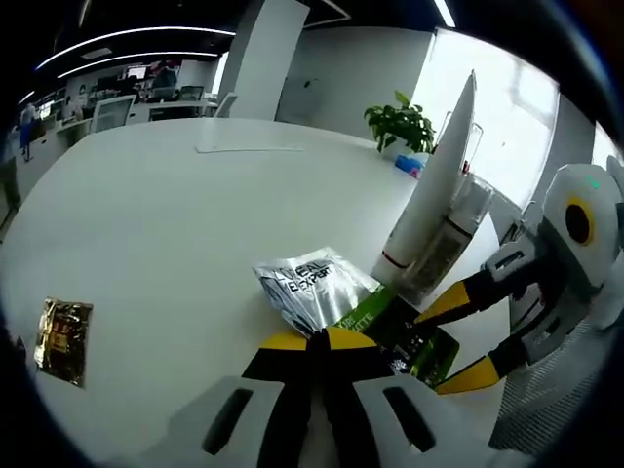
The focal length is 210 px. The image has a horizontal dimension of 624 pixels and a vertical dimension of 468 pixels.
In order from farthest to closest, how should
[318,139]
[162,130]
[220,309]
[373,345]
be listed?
1. [318,139]
2. [162,130]
3. [220,309]
4. [373,345]

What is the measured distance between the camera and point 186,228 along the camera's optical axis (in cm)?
16.8

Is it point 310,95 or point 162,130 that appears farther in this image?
point 310,95

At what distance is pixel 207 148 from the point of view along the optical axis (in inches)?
14.55

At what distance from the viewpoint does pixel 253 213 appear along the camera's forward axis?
220 millimetres

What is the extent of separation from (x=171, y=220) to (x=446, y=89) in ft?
9.169

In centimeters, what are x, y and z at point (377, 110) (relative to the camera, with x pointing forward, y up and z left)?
(88.7, 62.8, -31.5)

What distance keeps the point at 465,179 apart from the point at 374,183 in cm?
34.6

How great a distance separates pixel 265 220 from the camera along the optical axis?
0.701 feet

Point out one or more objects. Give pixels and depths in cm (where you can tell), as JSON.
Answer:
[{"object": "green-and-black sachet", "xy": [402, 336], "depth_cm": 13.3}, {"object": "potted plant", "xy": [398, 117], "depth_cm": 80.6}, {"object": "silver sachet", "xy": [307, 286], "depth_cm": 14.5}, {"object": "white tube", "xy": [429, 195], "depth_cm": 12.5}, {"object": "clear-capped bottle", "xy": [454, 232]}, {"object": "small gold sachet", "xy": [63, 336]}]

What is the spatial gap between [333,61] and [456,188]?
350.9cm

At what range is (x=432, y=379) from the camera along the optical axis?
0.104 meters

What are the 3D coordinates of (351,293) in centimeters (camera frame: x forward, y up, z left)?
(15.6, -4.7, -2.8)

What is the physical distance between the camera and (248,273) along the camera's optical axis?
0.150 meters

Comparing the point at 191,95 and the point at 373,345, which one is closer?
the point at 373,345

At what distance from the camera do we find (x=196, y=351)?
9.0 centimetres

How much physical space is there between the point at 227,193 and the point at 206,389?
0.219m

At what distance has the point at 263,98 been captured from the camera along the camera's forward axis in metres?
2.419
